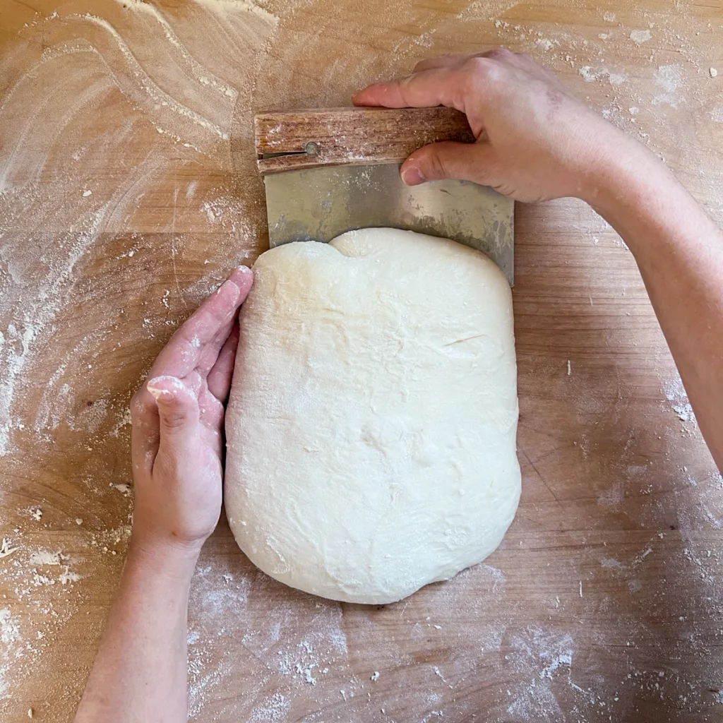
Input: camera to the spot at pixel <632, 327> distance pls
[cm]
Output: Roughly 52.6 cm from the viewpoint.
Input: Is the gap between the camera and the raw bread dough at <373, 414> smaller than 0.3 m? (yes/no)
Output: no
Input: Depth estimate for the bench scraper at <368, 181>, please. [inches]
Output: About 19.6 in from the camera.
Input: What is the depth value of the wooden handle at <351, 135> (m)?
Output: The camera is 0.481 m from the wooden handle at <351, 135>.
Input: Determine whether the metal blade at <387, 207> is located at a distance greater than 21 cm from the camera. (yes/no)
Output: yes
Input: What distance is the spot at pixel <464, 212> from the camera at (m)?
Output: 0.502 m.
